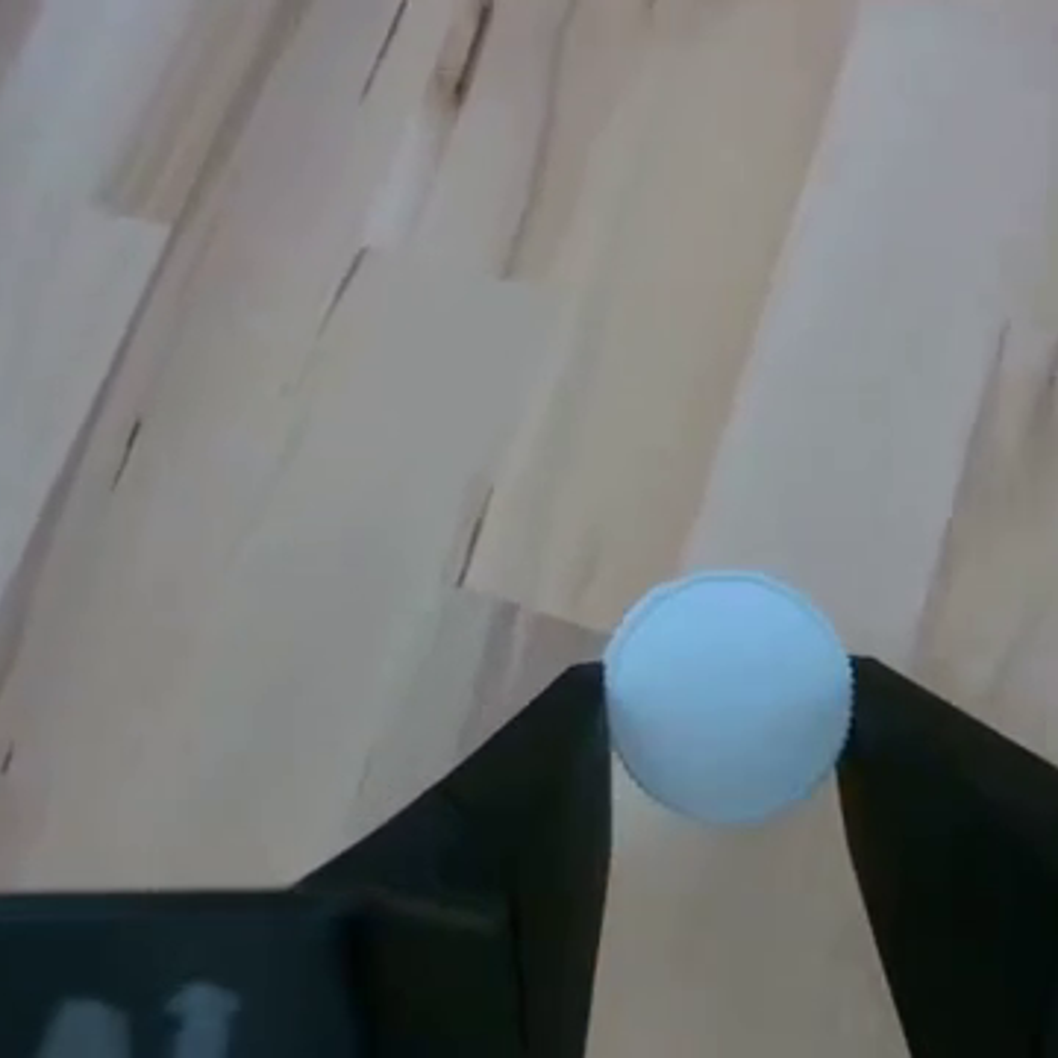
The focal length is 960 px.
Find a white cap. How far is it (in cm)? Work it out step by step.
Position in the image: (730, 697)
Opposite edges: (727, 571), (727, 824)
Size in pixels = 824 − 571 = 253 px
Real size ≈ 2.6 cm
Depth = focal length × real size ÷ size in pixels = 960 × 2.6 ÷ 253 = 9.9 cm
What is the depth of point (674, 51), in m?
0.20
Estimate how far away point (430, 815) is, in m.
0.07
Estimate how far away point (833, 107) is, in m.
0.19
